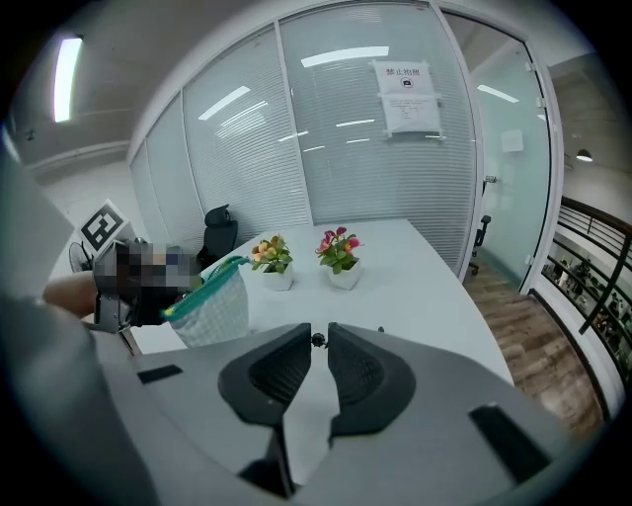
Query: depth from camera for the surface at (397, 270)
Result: 40.5 centimetres
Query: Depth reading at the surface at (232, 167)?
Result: 94.9 centimetres
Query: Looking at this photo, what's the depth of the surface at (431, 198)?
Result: 74.7 centimetres
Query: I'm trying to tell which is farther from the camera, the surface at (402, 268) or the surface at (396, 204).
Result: the surface at (396, 204)
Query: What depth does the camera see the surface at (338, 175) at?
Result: 83.3 centimetres
